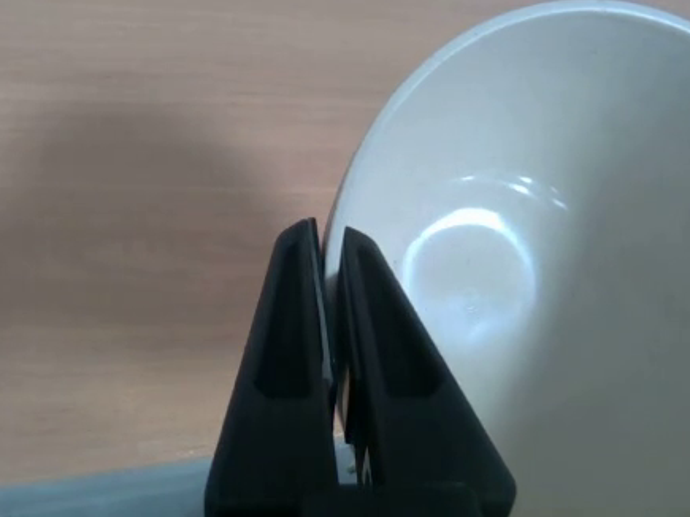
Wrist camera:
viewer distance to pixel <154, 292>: 24.7cm
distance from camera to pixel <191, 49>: 34.1cm
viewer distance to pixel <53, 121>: 27.8cm
